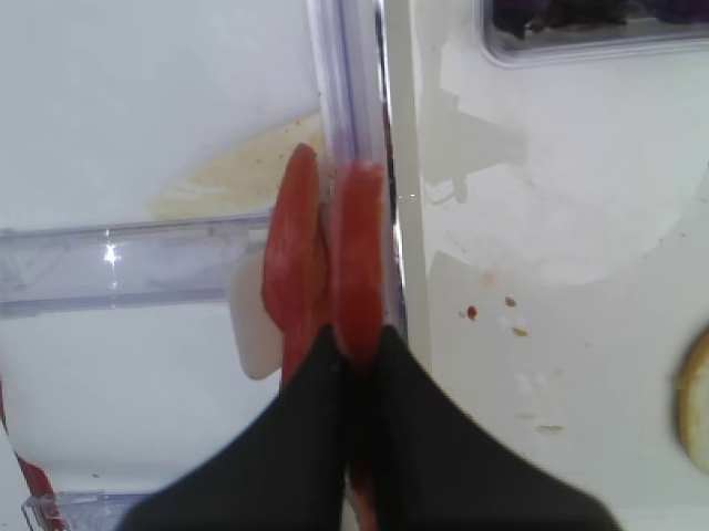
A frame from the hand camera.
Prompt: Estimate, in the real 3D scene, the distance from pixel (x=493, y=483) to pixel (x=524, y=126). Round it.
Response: About 0.15 m

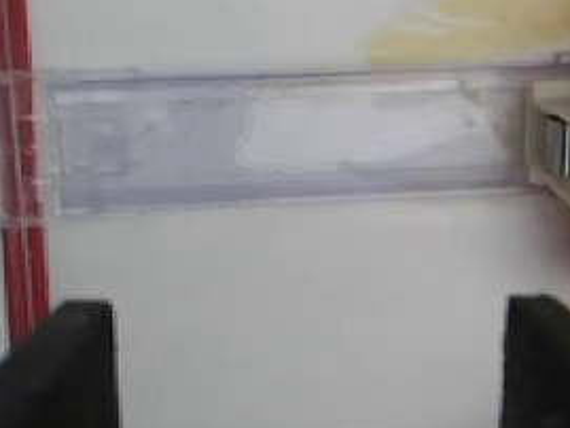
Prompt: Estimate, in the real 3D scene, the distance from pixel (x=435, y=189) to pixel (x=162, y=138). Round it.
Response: About 0.07 m

